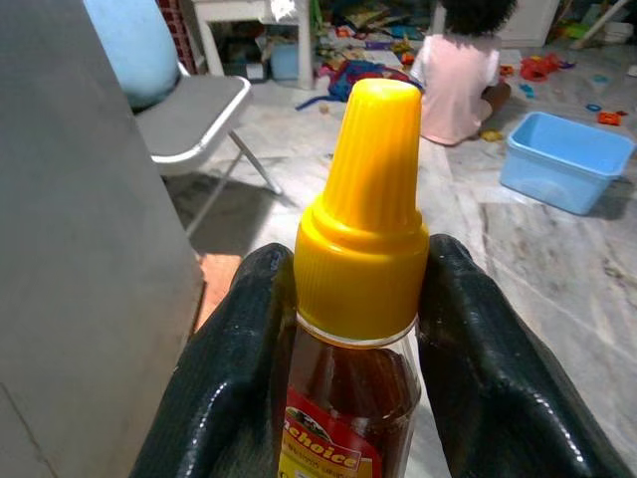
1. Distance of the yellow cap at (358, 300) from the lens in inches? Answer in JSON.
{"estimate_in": 3.0}
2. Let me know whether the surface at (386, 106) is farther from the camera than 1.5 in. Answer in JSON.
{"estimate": true}
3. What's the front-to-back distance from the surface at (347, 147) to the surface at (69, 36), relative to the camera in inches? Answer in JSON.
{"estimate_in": 14.7}
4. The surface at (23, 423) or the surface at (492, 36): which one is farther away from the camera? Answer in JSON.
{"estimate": "surface at (492, 36)"}
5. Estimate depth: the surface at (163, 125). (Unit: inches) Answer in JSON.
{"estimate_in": 33.8}
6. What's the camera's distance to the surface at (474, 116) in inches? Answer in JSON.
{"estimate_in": 54.8}
